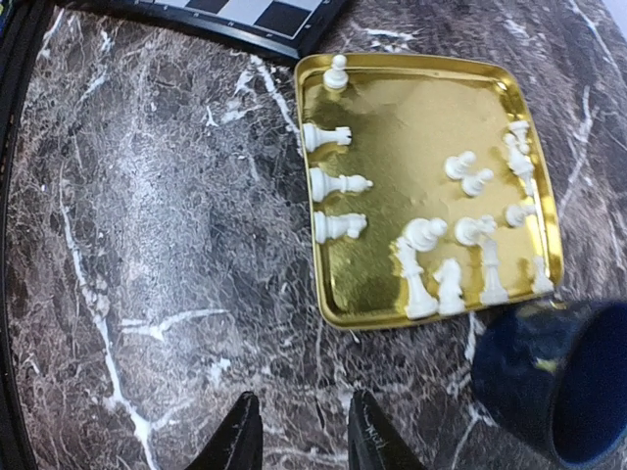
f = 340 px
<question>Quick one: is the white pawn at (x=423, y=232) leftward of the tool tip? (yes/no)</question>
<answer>no</answer>
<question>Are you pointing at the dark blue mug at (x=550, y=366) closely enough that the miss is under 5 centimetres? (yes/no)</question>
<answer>no</answer>
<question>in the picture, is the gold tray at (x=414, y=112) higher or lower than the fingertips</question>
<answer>In the picture, the gold tray at (x=414, y=112) appears higher than the fingertips.</answer>
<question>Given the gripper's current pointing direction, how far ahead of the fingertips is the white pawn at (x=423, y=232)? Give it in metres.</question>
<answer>Still 0.106 metres.</answer>
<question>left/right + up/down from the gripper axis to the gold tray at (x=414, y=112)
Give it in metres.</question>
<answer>The sideways and vertical offset from the gripper's axis to the gold tray at (x=414, y=112) is 0.074 metres right and 0.073 metres up.</answer>
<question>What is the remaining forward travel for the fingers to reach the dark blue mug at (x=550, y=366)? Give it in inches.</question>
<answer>About 0.6 inches.</answer>
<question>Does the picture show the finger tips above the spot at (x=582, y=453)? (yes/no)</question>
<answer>Yes.</answer>
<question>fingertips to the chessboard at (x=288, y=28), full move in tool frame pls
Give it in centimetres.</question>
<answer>You'd move 1.2 centimetres left, 13.0 centimetres up and 18.5 centimetres forward.</answer>
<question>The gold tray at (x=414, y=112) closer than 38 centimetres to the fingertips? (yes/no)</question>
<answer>yes</answer>
